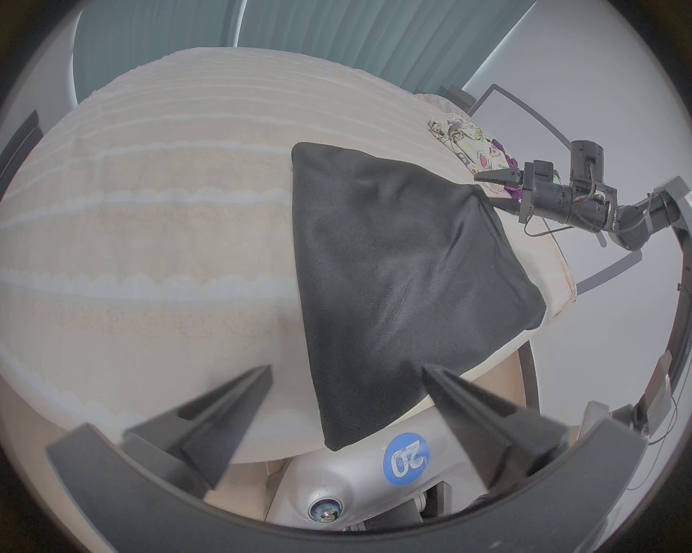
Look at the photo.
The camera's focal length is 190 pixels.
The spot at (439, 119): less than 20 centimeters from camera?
No

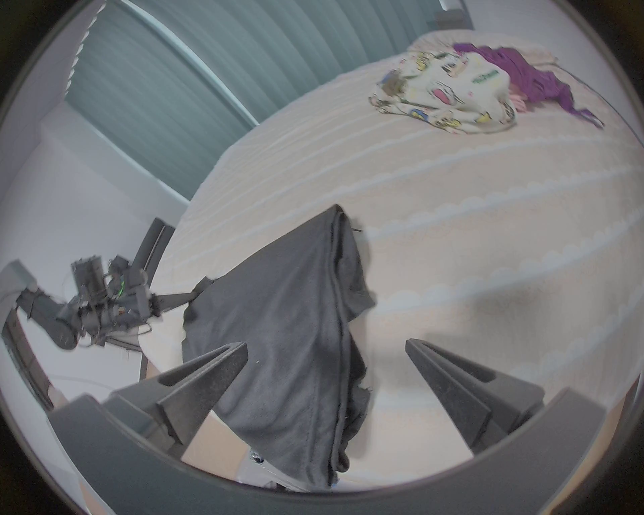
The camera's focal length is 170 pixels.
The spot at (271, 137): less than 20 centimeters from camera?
No

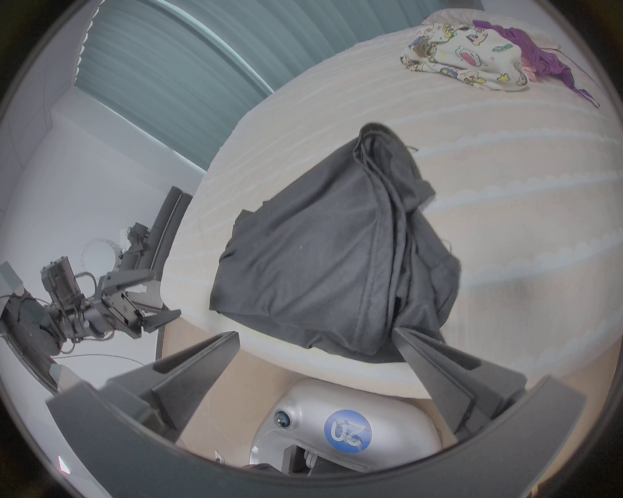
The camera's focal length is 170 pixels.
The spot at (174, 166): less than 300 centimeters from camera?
Yes

